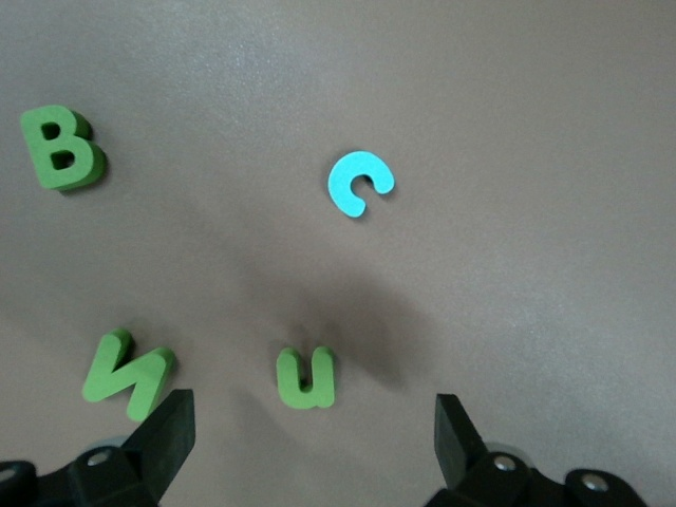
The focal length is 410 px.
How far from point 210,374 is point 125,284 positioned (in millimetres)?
53

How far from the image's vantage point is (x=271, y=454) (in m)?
0.181

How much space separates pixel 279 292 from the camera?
6.81 inches

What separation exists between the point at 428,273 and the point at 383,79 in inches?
3.15

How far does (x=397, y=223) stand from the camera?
16.8 cm

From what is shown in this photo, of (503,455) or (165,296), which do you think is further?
(165,296)

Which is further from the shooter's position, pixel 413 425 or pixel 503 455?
pixel 413 425

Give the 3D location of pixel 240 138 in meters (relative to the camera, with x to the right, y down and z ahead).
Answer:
(-0.041, -0.049, 0.167)

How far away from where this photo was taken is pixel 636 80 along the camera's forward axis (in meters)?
0.160

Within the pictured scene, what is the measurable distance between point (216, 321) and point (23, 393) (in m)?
0.094

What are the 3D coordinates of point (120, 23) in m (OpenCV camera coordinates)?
(-0.089, -0.094, 0.163)

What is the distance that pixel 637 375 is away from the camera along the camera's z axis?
17.2 centimetres

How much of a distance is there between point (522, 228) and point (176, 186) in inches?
5.65

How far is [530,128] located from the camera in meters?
0.163

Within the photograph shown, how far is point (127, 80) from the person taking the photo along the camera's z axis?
6.51 inches

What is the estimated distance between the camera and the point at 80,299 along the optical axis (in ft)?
0.577

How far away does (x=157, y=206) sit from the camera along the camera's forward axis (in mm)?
171

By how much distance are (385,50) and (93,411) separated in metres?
0.199

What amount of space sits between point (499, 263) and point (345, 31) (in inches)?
4.41

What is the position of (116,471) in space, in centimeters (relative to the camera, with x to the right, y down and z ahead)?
(-5.8, 5.5, 10.4)
